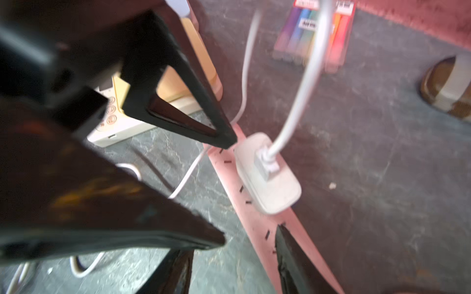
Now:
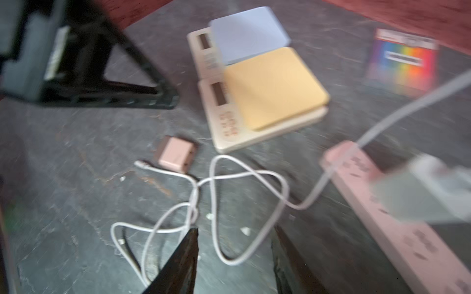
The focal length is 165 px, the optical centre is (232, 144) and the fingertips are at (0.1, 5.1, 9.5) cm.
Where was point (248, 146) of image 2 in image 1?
[134, 136]
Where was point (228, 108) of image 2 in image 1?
[111, 93]
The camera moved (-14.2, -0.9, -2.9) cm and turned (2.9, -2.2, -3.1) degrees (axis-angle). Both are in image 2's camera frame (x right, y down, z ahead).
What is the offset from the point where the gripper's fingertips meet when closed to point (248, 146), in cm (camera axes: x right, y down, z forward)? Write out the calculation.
In image 1: (134, 136)
Lens distortion: small
Corrected for the turn = (134, 136) rotated by (-2.9, 2.2, 3.1) degrees = (143, 139)
Shift in x = 143 - 248 = -105 px
Pixels from centre = 143 - 232 = -89 px
Depth = (focal length · move right - pixels from centre · move ahead) / shift = (165 · (-14.2) - (-89) · (-2.9)) / (-105) = (-2343 - 258.1) / (-105) = -2601.1 / (-105) = 24.8 cm
Right of the camera = (x - centre x) · depth / focal length = (248 - 232) · 24.8 / 165 = 2.4 cm
Down from the camera = (y - centre y) · depth / focal length = (146 - 144) · 24.8 / 165 = 0.3 cm
From the fingertips = (right, down, depth) - fingertips = (2.4, 0.3, 24.8) - (0.1, 5.1, 9.5) = (2.3, -4.8, 15.3) cm
Would the fingertips close on that exact spot? no
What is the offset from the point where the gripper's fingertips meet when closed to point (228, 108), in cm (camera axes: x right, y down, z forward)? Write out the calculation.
In image 1: (111, 93)
Lens distortion: small
Corrected for the turn = (111, 93) rotated by (-2.9, 2.2, 3.1) degrees = (125, 97)
Shift in x = 125 - 228 = -103 px
Pixels from centre = 125 - 232 = -107 px
Depth = (focal length · move right - pixels from centre · move ahead) / shift = (165 · (-14.2) - (-107) · (-2.9)) / (-103) = (-2343 - 310.3) / (-103) = -2653.3 / (-103) = 25.8 cm
Right of the camera ≈ -0.6 cm
Down from the camera ≈ -5.1 cm
From the fingertips = (right, down, depth) - fingertips = (-0.6, -5.1, 25.8) - (0.1, 5.1, 9.5) = (-0.7, -10.2, 16.3) cm
Would the fingertips close on that exact spot? no
